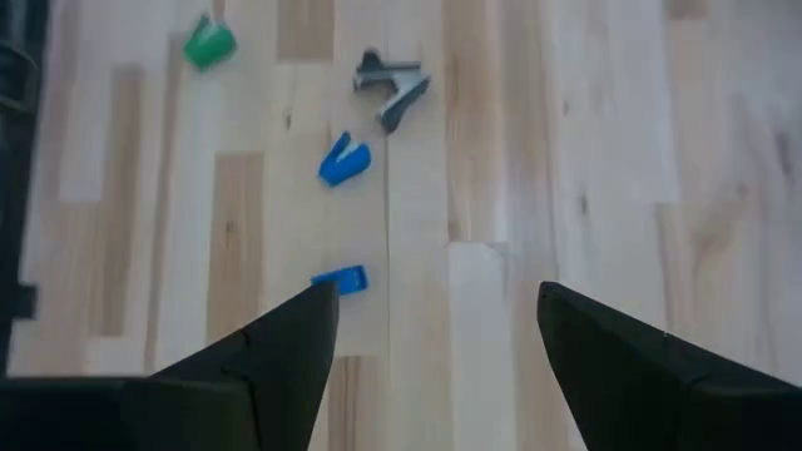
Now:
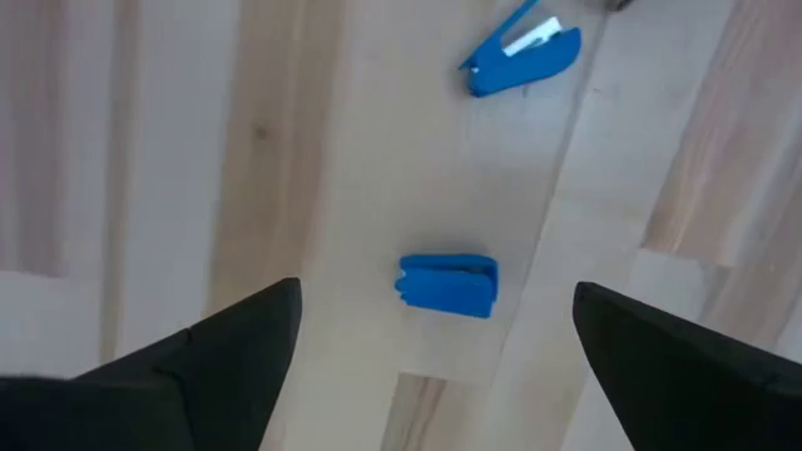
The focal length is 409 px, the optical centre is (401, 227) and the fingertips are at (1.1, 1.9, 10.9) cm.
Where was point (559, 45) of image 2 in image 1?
[359, 151]
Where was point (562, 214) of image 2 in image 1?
[397, 234]
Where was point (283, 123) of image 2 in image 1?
[240, 220]
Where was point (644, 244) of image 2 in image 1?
[450, 241]
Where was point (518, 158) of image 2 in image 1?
[364, 211]
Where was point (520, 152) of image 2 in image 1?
[364, 208]
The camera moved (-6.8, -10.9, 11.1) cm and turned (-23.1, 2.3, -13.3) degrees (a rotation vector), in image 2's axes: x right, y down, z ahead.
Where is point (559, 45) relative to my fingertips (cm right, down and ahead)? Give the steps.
In image 1: (359, 151)
Lens distortion: small
With the camera's turn undone = (359, 151) rotated by (23.1, -2.3, 13.3) degrees = (377, -56)
Parallax in x = 377 − 559 = -182 px
Pixels from centre = 377 − 401 = -24 px
Depth = (focal length × move right − pixels from centre × move ahead) / parallax = (409 × (-6.8) − (-24) × 11.1) / (-182) = (-2781.2 − (-266.4)) / (-182) = -2514.8 / (-182) = 13.8 cm
Right of the camera = (x − centre x) × depth / focal length = (559 − 401) × 13.8 / 409 = 5.3 cm
Down from the camera = (y − centre y) × depth / focal length = (45 − 227) × 13.8 / 409 = -6.1 cm
From the fingertips = (right, down, depth) − fingertips = (5.3, -6.1, 13.8) − (1.1, 1.9, 10.9) = (4.2, -8.0, 2.9) cm
Is that point where the fingertips would close? no
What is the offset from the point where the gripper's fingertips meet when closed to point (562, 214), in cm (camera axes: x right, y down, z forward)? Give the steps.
In image 1: (397, 234)
Lens distortion: small
With the camera's turn undone = (397, 234) rotated by (23.1, -2.3, 13.3) degrees = (398, 59)
Parallax in x = 398 − 562 = -164 px
Pixels from centre = 398 − 401 = -3 px
Depth = (focal length × move right − pixels from centre × move ahead) / parallax = (409 × (-6.8) − (-3) × 11.1) / (-164) = (-2781.2 − (-33.3)) / (-164) = -2747.9 / (-164) = 16.8 cm
Right of the camera = (x − centre x) × depth / focal length = (562 − 401) × 16.8 / 409 = 6.6 cm
Down from the camera = (y − centre y) × depth / focal length = (214 − 227) × 16.8 / 409 = -0.5 cm
From the fingertips = (right, down, depth) − fingertips = (6.6, -0.5, 16.8) − (1.1, 1.9, 10.9) = (5.5, -2.4, 5.9) cm
Is that point where the fingertips would close? no
